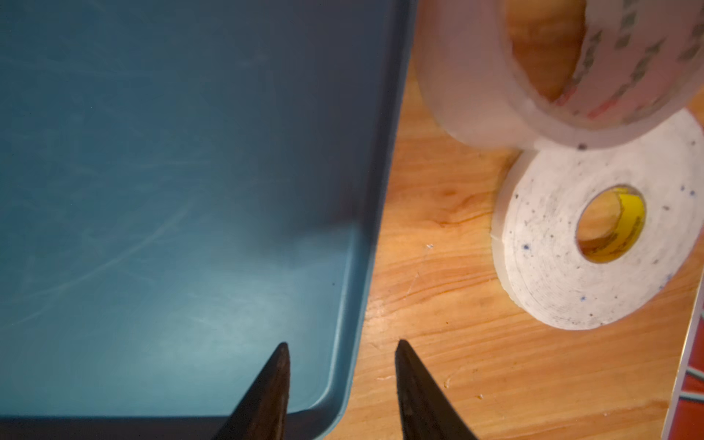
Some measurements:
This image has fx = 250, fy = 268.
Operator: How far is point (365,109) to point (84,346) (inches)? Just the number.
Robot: 6.8
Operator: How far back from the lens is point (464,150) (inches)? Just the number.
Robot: 4.9
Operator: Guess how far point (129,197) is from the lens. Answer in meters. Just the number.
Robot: 0.107
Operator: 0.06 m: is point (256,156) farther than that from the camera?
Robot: yes
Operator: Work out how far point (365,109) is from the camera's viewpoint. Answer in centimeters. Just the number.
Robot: 11.5
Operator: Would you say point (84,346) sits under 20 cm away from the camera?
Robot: yes
